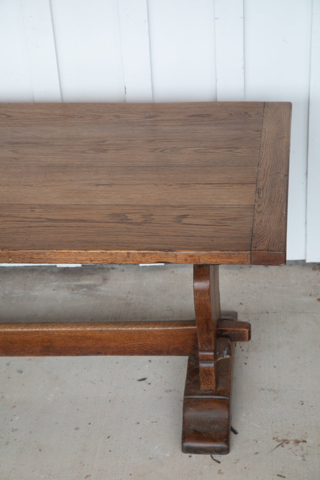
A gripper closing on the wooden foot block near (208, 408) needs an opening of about 12 cm.
